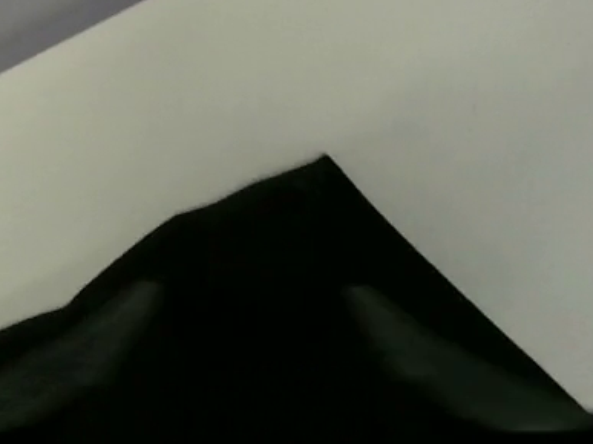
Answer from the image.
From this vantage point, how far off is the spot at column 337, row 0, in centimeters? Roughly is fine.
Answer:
22 centimeters
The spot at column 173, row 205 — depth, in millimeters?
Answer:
192 millimeters
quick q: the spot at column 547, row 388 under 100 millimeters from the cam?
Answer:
no
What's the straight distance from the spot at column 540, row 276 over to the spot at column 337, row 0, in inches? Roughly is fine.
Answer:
5 inches
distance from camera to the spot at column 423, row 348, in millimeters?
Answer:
99 millimeters
